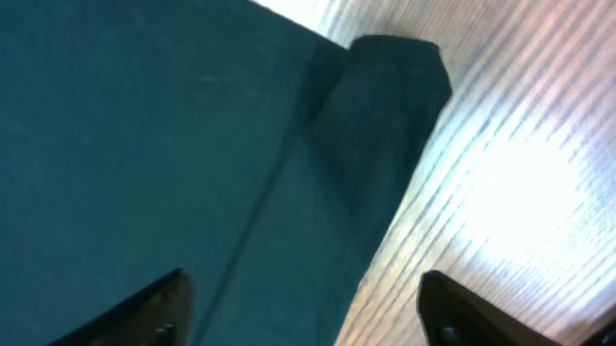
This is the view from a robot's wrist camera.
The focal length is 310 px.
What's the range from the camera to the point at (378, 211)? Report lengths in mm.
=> 229
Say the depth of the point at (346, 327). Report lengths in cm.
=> 27.5
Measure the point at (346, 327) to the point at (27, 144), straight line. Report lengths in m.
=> 0.306
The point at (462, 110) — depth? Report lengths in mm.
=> 195
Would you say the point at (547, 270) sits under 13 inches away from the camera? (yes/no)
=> yes
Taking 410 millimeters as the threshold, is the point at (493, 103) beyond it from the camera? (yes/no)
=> no
